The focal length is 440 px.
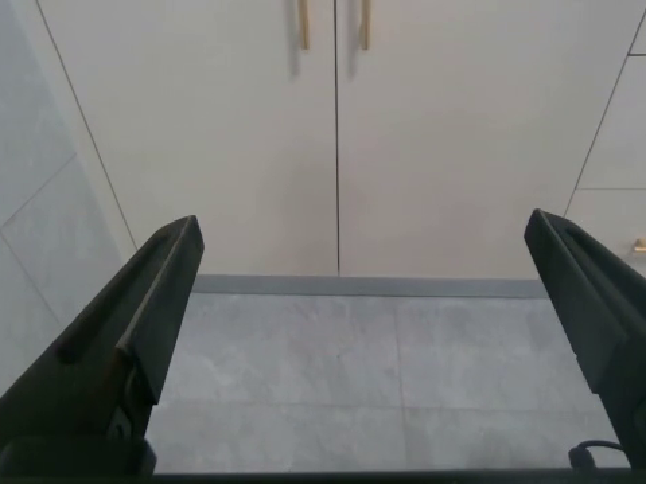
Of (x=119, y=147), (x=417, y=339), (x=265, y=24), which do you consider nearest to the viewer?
(x=265, y=24)

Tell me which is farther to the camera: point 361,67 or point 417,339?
point 417,339

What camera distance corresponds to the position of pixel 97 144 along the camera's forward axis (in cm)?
75.3

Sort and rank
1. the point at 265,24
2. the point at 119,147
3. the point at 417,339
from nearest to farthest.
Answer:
the point at 265,24
the point at 119,147
the point at 417,339

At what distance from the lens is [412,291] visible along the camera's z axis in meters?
1.02

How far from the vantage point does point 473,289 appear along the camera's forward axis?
1004mm

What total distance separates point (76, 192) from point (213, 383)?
437 millimetres

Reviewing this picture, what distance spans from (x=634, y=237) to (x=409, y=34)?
0.60 meters

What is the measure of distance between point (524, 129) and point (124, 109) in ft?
2.12

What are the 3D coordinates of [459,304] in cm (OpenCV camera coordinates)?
(32.2, 14.7, 101.0)

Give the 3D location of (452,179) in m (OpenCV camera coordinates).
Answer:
(0.228, -0.110, 0.757)

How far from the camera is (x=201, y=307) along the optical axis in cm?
103.3

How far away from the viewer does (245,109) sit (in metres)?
0.70

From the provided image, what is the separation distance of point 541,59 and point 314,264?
545 mm

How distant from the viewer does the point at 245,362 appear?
35.51 inches

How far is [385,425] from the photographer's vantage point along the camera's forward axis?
78.0cm

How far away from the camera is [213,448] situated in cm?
75.5

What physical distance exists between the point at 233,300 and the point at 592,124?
81.6 centimetres

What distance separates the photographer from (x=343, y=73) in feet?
2.13

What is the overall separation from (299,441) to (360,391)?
0.15 meters

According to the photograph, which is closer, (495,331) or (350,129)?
(350,129)

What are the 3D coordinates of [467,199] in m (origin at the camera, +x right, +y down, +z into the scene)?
(0.263, -0.077, 0.782)

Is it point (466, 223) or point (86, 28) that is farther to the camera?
point (466, 223)
